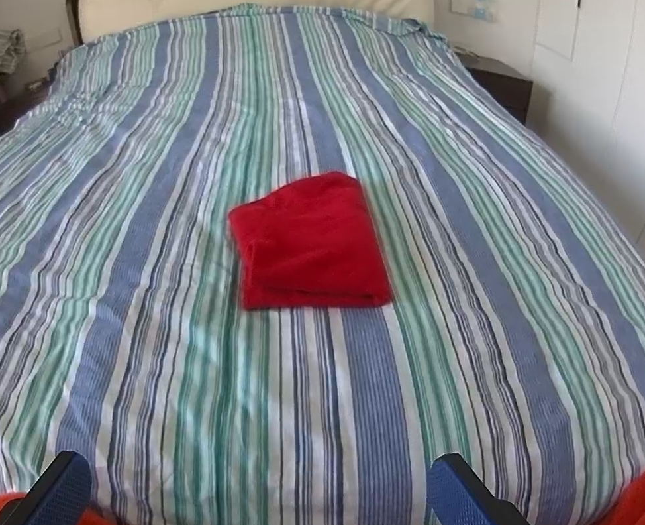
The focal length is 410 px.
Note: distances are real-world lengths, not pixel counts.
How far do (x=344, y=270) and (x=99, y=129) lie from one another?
86.2 cm

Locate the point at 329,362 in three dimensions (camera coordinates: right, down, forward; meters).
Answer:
(0.008, 0.103, 0.416)

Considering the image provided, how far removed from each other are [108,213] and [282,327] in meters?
0.39

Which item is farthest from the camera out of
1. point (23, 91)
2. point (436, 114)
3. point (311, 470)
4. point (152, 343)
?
point (23, 91)

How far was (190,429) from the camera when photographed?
345mm

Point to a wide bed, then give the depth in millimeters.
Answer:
[196, 362], 404 millimeters

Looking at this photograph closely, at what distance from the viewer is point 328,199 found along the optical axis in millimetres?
616

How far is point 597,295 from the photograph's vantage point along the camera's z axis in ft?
1.67

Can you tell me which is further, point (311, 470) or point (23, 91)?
point (23, 91)

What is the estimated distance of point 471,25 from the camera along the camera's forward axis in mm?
1604

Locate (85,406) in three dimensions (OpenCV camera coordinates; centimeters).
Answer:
(-24.3, 14.1, 34.8)

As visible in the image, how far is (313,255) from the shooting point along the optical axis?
0.51 meters

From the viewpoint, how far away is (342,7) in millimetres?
1572

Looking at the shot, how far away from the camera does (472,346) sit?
1.444 ft

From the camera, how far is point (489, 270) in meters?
0.54

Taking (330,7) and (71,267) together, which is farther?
(330,7)

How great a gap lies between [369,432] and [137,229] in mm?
445

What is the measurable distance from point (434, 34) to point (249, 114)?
1.12m

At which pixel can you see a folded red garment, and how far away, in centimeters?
(310, 244), 52.5 centimeters
